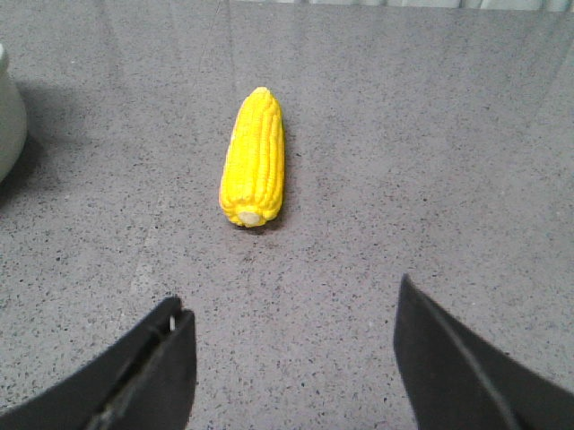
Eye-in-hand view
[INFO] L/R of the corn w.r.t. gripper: Left.
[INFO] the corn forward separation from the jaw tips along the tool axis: 25.4 cm.
